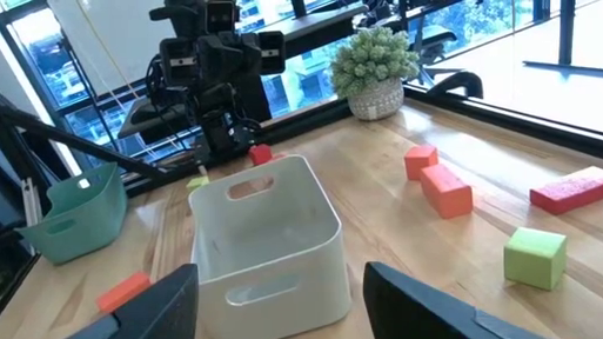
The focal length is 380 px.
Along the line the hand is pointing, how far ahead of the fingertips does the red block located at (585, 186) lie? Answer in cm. Around 22 centimetres to go.
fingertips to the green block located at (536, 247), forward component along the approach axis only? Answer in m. 0.15 metres more.
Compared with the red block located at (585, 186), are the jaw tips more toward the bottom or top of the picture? The jaw tips are closer to the bottom edge than the red block located at (585, 186).
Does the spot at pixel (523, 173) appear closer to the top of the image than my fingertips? Yes.
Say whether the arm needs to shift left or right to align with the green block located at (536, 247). Looks like right.
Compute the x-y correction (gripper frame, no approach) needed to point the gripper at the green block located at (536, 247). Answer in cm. It's 19 centimetres to the right and 6 centimetres down.
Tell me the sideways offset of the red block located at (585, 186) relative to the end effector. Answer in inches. From here, 11 inches to the right.
